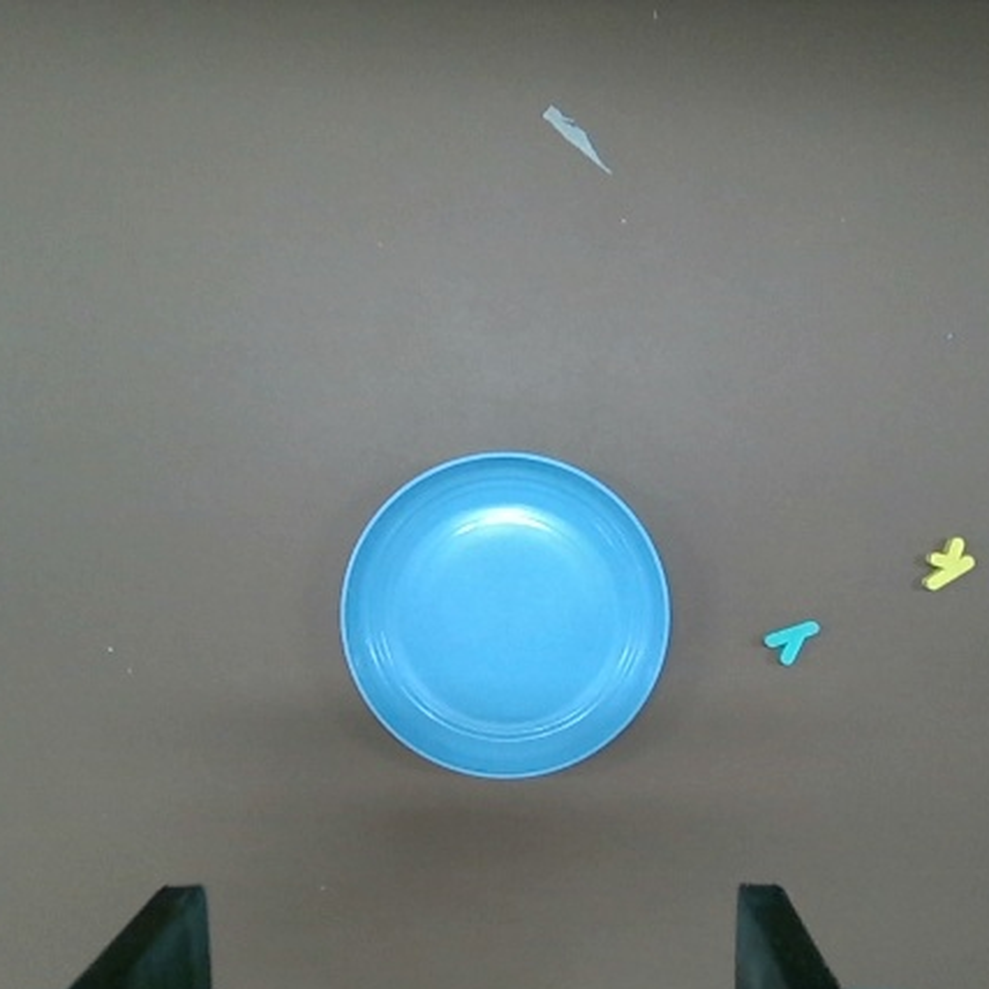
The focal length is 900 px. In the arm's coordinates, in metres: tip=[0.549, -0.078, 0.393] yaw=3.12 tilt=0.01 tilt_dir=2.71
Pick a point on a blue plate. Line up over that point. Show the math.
Blue plate: pixel (507, 588)
Spot straight below the gripper: (512, 607)
Error right in the image ≈ -0.003 m
Error up in the image ≈ 0.013 m
Image right, in the arm's axes = (cos(yaw), sin(yaw)) = (cos(3.12), sin(3.12)) = (-1.000, 0.022)
Image up, in the arm's axes = (-sin(yaw), cos(yaw)) = (-0.022, -1.000)
Move = error right × image right + error up × image up = -0.003 × (-1.000, 0.022) + 0.013 × (-0.022, -1.000) = (0.003, -0.013) m
New position = tip + move = (0.549, -0.078) + (0.003, -0.013) = (0.552, -0.091) m
Length of the move = √(0.003² + (-0.013)²) = 0.013 m
Lined up before the move (within 0.02 m)? 0.013 < 0.02, so yes
